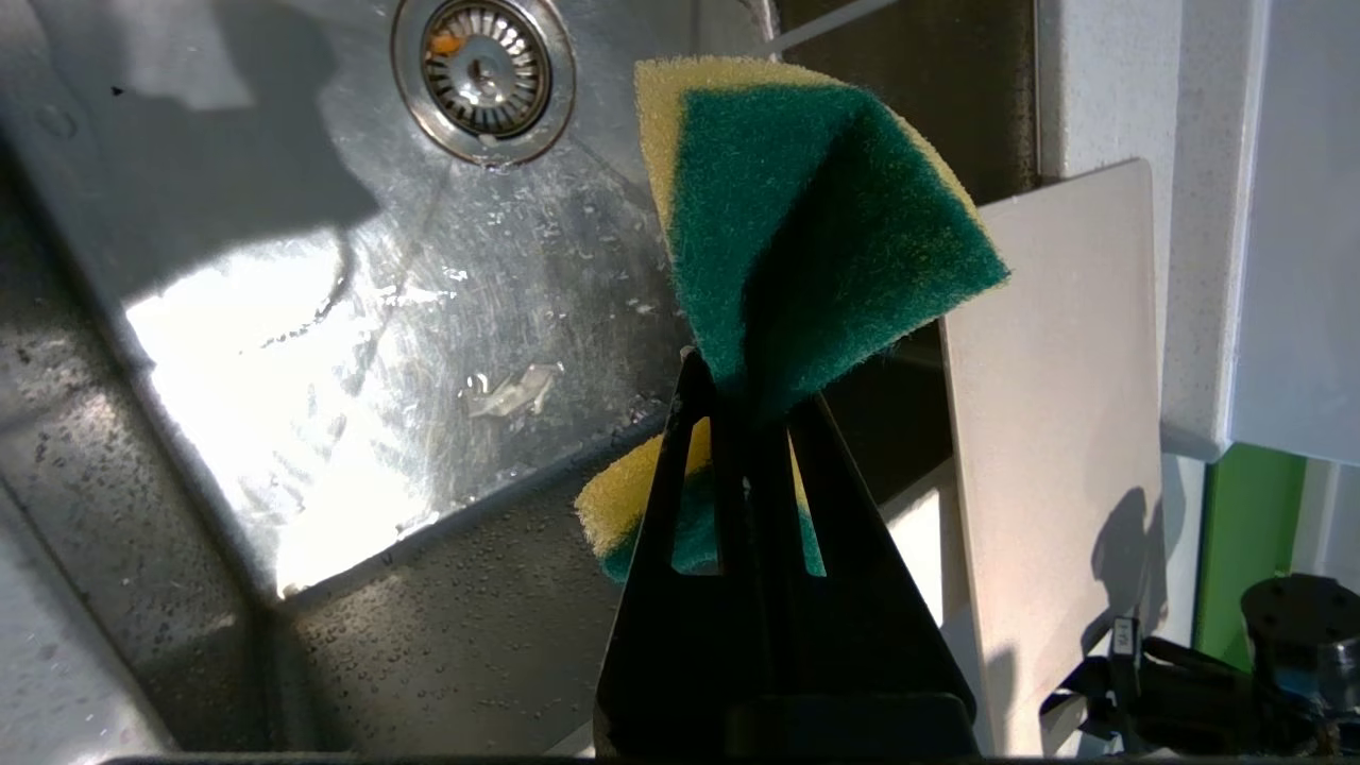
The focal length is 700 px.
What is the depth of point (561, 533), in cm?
43.5
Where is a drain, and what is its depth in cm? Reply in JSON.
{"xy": [483, 67], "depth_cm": 42.9}
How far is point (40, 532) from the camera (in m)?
0.186
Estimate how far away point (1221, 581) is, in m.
0.750
